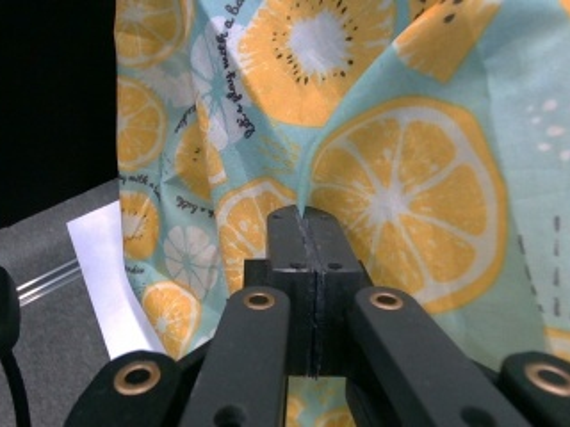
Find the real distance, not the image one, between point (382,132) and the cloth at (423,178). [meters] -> Approximately 0.017 m
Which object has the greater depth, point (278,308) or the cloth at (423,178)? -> The cloth at (423,178)
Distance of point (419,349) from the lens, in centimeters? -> Approximately 5.9 cm
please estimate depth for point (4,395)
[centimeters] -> Approximately 93.6 cm
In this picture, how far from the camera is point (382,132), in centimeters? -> Approximately 10.8 cm
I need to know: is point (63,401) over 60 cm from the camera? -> Yes
